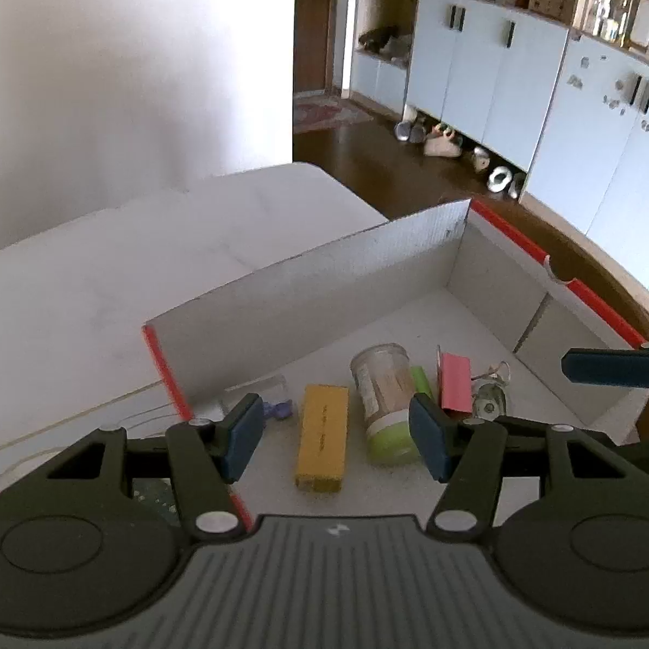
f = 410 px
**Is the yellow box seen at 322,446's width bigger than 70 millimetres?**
No.

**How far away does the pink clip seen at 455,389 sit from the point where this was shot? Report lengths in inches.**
About 11.0 inches from the camera.

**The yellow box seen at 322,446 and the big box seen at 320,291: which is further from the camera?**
The big box.

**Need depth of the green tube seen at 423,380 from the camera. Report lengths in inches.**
11.6 inches from the camera.

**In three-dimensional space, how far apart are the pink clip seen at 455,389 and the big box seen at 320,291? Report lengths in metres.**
Approximately 0.120 metres.

